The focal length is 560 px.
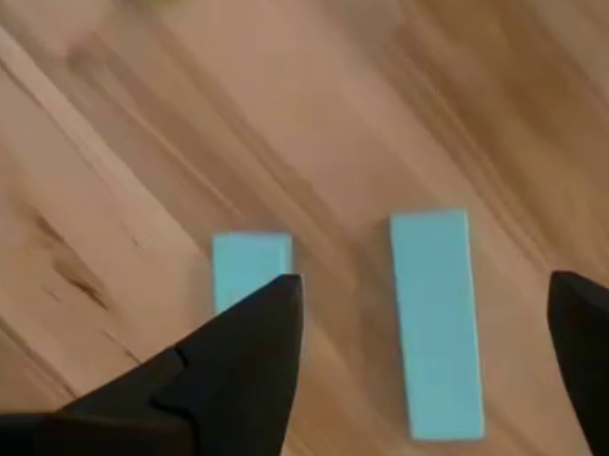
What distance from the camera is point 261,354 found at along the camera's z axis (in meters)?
0.082

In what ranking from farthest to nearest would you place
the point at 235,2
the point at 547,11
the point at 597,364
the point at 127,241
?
the point at 127,241
the point at 235,2
the point at 547,11
the point at 597,364

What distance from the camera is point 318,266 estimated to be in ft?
0.782

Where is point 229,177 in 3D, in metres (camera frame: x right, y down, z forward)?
(-0.030, -0.021, 0.241)

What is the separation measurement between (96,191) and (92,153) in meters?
0.016

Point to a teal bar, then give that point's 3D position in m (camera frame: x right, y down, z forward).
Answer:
(436, 325), at (0.052, 0.038, 0.217)

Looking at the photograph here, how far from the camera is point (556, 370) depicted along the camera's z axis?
224mm

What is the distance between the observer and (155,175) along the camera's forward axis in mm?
247

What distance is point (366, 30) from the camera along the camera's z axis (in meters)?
0.220

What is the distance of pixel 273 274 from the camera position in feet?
0.747

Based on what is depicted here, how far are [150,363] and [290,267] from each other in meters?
0.158

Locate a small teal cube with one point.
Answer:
(250, 267)

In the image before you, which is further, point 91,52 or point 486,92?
point 91,52

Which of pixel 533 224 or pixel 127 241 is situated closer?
pixel 533 224

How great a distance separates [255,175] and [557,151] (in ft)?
0.403

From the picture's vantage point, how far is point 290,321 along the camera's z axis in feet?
0.315

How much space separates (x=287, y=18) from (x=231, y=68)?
31 mm

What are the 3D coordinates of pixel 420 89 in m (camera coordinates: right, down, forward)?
(0.047, -0.055, 0.219)

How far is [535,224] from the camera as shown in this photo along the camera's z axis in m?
0.217
